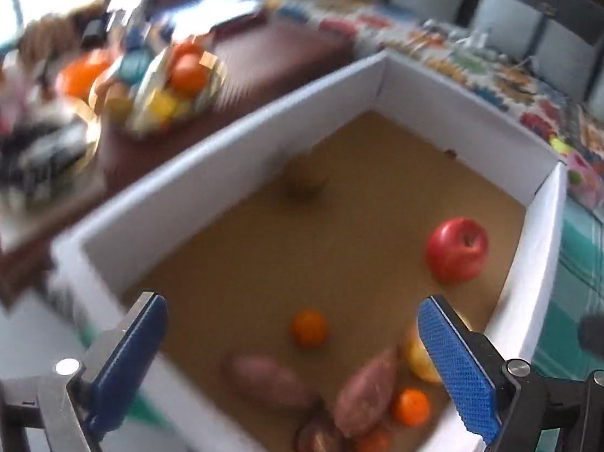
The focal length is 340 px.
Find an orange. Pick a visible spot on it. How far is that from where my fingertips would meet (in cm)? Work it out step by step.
Where the fingertips would meet: pixel (290, 292), depth: about 13.1 cm
Orange: pixel (308, 328), depth: about 26.4 cm
Ahead = object depth - fingertip depth = 26.4 - 13.1 = 13.3 cm
Right of the fingertips: about 1.4 cm
Down from the fingertips: about 6.7 cm
Distance = sqrt(ahead^2 + right^2 + down^2) = sqrt(13.3^2 + 1.4^2 + 6.7^2) = 15.0 cm
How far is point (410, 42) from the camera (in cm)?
94.6
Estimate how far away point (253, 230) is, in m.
0.34
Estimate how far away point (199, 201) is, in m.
0.31
